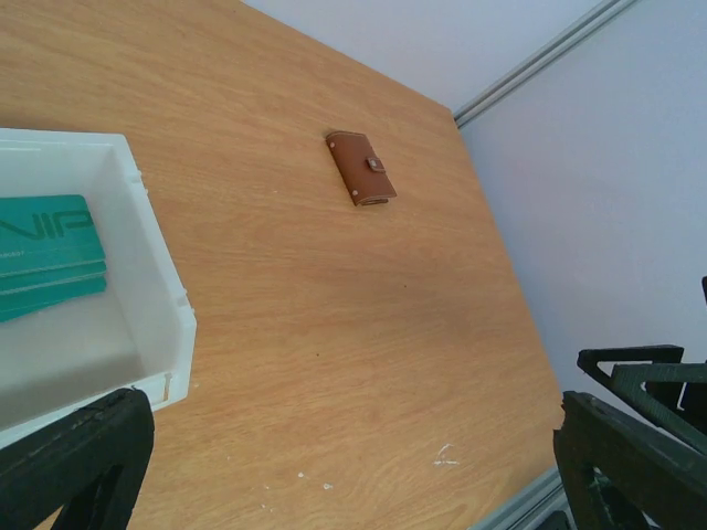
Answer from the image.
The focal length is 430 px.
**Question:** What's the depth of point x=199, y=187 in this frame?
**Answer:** 414 millimeters

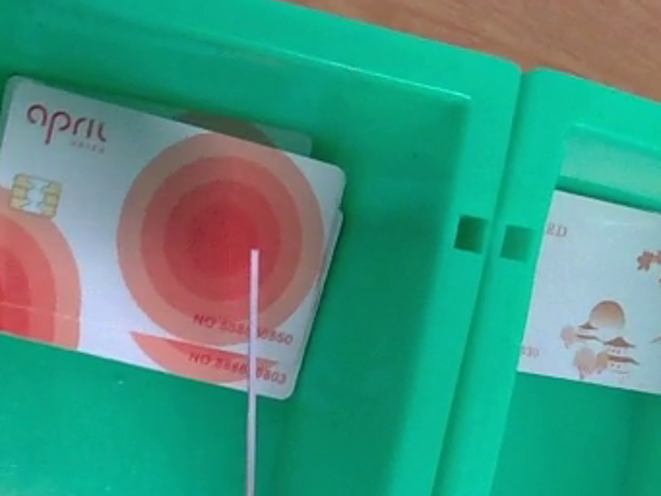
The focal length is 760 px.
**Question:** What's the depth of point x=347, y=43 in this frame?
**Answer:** 144 millimeters

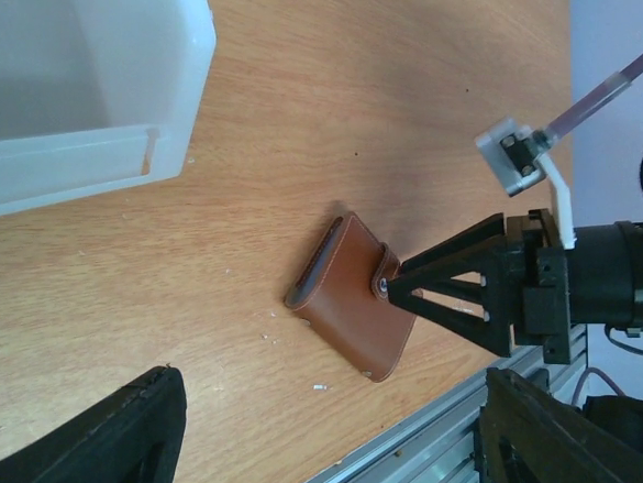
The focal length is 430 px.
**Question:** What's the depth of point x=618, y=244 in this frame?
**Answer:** 222 millimeters

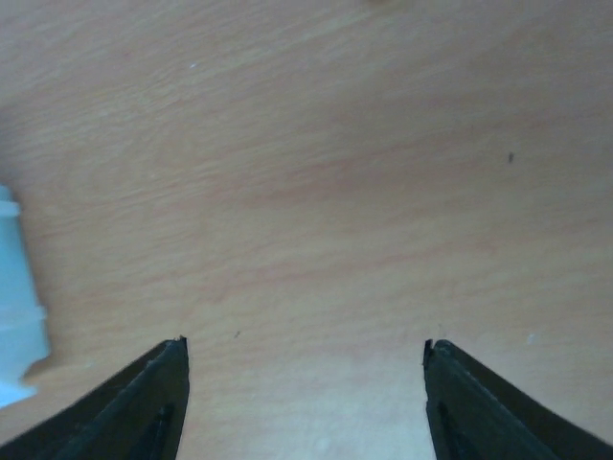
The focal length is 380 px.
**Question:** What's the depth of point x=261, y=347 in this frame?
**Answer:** 231 millimeters

